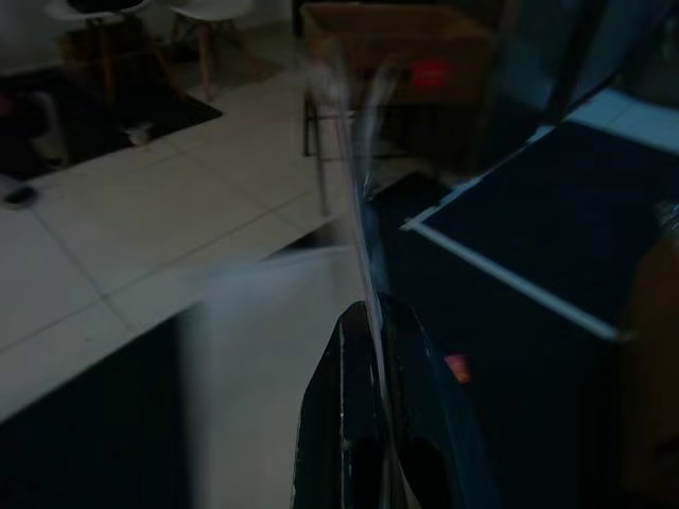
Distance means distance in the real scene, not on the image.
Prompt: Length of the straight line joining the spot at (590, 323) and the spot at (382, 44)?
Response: about 82.1 cm

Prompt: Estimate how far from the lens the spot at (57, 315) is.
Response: about 102.8 cm

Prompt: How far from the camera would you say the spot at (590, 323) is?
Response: about 103.3 cm

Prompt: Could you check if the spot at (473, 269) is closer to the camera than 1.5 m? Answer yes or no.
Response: yes

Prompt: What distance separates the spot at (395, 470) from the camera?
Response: about 7.0 cm

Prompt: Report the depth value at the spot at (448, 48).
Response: about 99.1 cm

